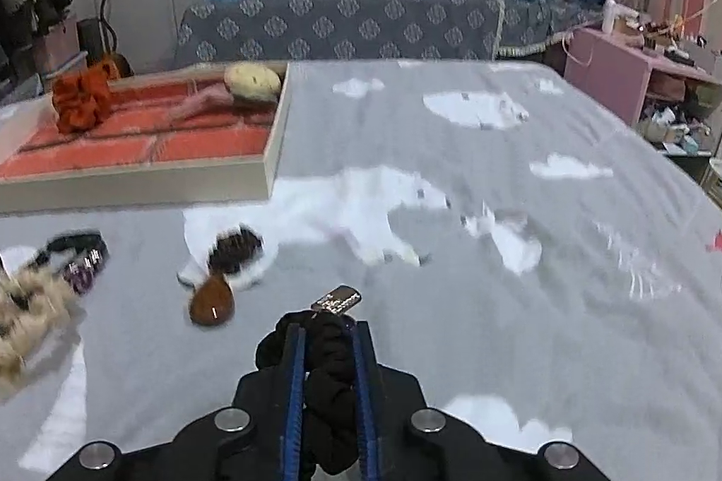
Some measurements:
Slicing the image top to bottom at a point between the brown pendant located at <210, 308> and the black scrunchie located at <328, 390>, would the brown pendant be in the right or left half?
left
Which of the black scrunchie located at <328, 390> or the orange scrunchie located at <81, 97> could a straight wire from the camera reach using the shorter length?
the black scrunchie
Loading items starting from the right side of the image, is the orange scrunchie located at <81, 97> loaded before or after the black scrunchie located at <328, 390>?
after
Measured horizontally, which is nearer the right border of the photo: the orange scrunchie located at <81, 97> or the brown pendant?
the brown pendant
After turning this image 90 degrees to the right, is the brick-pattern tray located at <172, 174> in the top or bottom half?
top
Which would a lidar pulse from the camera bounce back from later: the black scrunchie located at <328, 390> or the brown pendant?
the brown pendant
